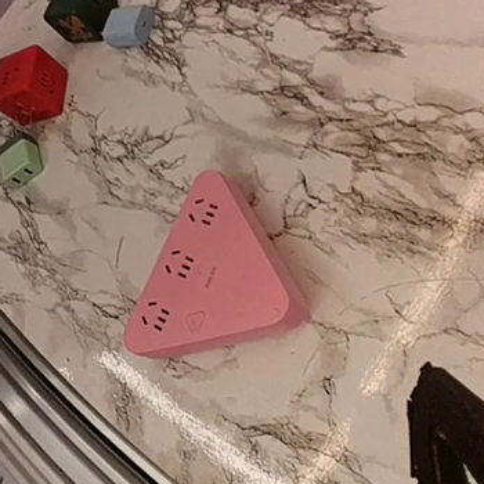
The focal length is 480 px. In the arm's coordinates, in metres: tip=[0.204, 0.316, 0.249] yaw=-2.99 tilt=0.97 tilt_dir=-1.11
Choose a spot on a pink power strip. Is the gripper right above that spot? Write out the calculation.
Pink power strip: pixel (220, 288)
Going straight down, the gripper lands at: (338, 390)
Gap right in the image ≈ -0.068 m
Gap up in the image ≈ 0.074 m
Image right, in the arm's axes = (cos(yaw), sin(yaw)) = (cos(-2.99), sin(-2.99)) = (-0.989, -0.151)
Image up, in the arm's axes = (-sin(yaw), cos(yaw)) = (0.151, -0.989)
Move = gap right * image right + gap up * image up = -0.068 * (-0.989, -0.151) + 0.074 * (0.151, -0.989) = (0.078, -0.063) m
New position = tip + move = (0.204, 0.316) + (0.078, -0.063) = (0.282, 0.253) m
Length of the move = sqrt(0.078^2 + (-0.063)^2) = 0.100 m
Lined up (within 0.02 m)? 0.100 >= 0.02, so no
